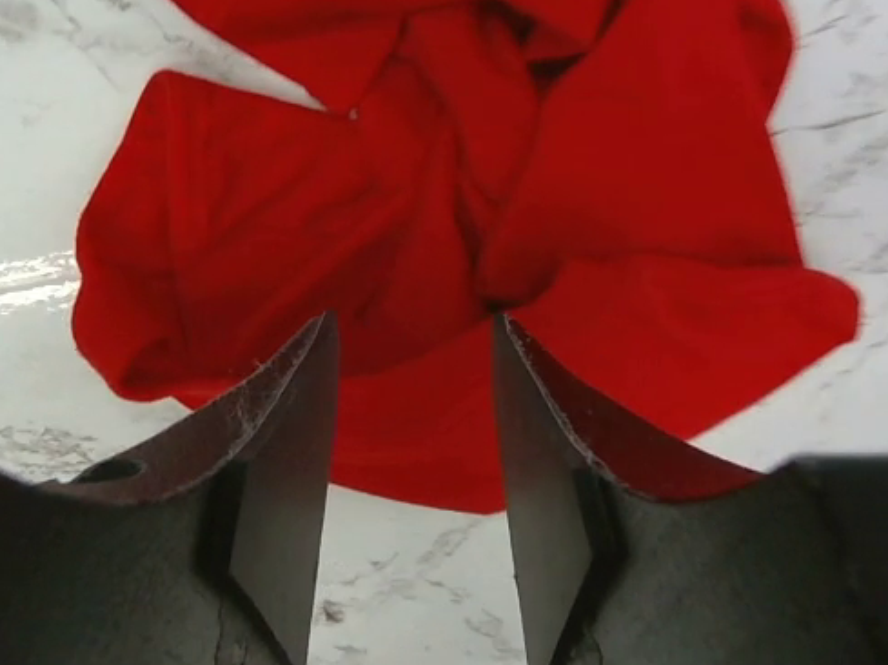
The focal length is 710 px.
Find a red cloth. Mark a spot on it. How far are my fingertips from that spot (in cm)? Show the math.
Where the fingertips would meet: at (412, 342), depth ≈ 14.9 cm
Red cloth: at (434, 204), depth ≈ 22.2 cm
Ahead = object depth - fingertip depth = 22.2 - 14.9 = 7.3 cm
Right of the fingertips ≈ 0.6 cm
Down from the fingertips ≈ -3.3 cm
Straight-line distance = √(ahead² + right² + down²) = √(7.3² + 0.6² + (-3.3)²) = 8.0 cm
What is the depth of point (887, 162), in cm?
33.5
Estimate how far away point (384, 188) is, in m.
0.247
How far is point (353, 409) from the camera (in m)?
0.200
